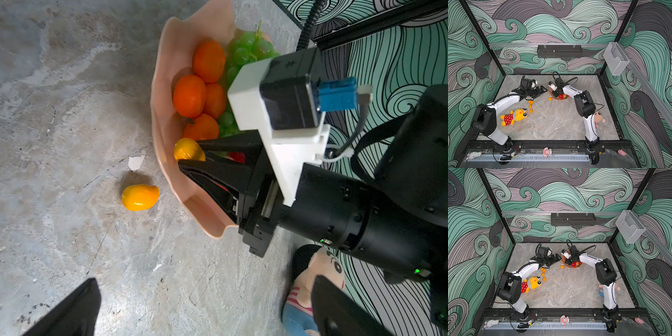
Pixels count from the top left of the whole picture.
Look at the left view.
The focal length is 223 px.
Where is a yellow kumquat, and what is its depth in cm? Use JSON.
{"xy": [185, 148], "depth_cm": 21.4}
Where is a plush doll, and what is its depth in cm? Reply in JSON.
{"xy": [305, 282], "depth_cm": 43.9}
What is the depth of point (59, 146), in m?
0.186
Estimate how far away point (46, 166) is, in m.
0.179
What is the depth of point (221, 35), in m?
0.268
